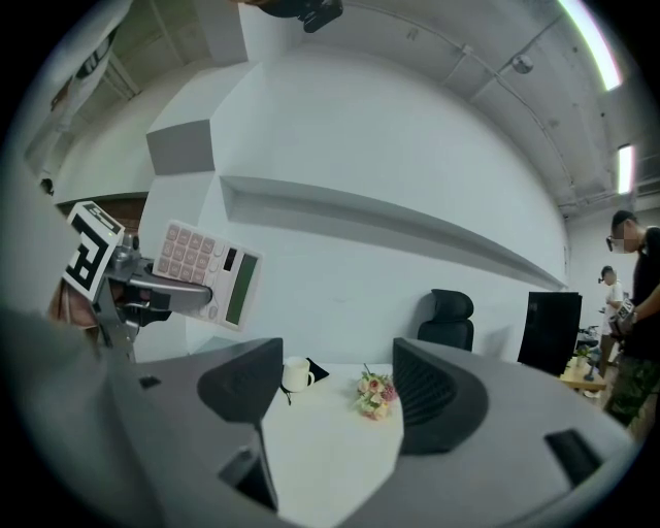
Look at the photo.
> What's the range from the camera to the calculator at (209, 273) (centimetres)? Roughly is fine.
about 18 centimetres
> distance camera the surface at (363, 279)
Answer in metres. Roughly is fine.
about 0.73 metres
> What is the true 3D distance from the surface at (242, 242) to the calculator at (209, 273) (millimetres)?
about 562 millimetres
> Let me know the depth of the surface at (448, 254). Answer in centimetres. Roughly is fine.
about 82 centimetres
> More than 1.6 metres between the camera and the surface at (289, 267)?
no
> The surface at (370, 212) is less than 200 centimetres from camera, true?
yes
